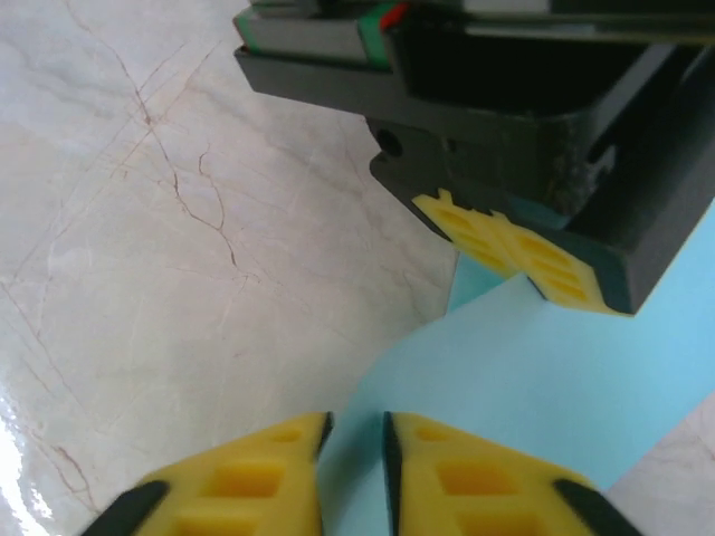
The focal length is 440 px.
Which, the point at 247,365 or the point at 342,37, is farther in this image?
the point at 247,365

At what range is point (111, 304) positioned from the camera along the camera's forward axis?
12.2 centimetres

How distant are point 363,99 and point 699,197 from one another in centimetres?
5.8

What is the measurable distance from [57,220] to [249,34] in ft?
0.274

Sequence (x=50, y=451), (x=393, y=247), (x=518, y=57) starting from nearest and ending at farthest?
(x=518, y=57) → (x=50, y=451) → (x=393, y=247)

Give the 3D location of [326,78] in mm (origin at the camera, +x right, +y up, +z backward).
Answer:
(-4, 30, -69)

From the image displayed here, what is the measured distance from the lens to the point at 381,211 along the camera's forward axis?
15.1 centimetres

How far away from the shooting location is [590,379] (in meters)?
0.144

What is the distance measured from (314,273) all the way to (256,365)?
3.3cm

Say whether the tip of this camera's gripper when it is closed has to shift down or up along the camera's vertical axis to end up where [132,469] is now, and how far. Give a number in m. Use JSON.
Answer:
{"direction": "down", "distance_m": 0.018}

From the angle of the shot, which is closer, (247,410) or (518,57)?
(518,57)

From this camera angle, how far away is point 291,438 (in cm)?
7.9

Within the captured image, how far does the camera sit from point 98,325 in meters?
0.120

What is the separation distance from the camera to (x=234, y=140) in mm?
141

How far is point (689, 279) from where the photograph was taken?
162 mm

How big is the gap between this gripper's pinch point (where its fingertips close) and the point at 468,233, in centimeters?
4.9

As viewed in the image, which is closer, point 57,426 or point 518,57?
point 518,57

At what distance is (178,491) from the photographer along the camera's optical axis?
2.40 inches

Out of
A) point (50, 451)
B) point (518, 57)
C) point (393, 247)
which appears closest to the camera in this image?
point (518, 57)

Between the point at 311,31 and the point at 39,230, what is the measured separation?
0.101 meters

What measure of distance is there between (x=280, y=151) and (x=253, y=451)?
10.1 centimetres

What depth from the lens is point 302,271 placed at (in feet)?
0.456

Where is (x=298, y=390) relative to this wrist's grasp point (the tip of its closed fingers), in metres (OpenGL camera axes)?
(-0.018, -0.001, -0.039)

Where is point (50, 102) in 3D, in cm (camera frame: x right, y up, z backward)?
(-8.9, 4.9, -12.8)

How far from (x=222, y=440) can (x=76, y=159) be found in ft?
0.301

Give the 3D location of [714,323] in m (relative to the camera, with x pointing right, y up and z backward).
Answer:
(0.138, -0.020, -0.165)

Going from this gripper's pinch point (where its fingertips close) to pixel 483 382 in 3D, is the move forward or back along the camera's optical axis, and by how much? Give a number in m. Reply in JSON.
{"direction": "forward", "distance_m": 0.034}
